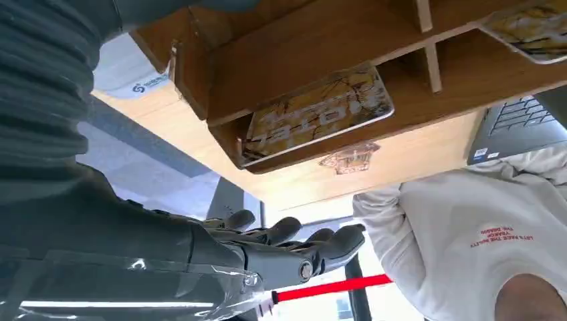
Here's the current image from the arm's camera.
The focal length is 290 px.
distance from the surface at (388, 63) to the surface at (206, 77) is roughly 9.2 centimeters
The camera sees the printed hotel card seen at (315, 114) at a depth of 10.5 centimeters.
Of the surface at (428, 36) and the surface at (475, 33), the lower depth value goes to the surface at (428, 36).
From the viewpoint of this photo, the surface at (366, 49) is 11.5 centimeters away.
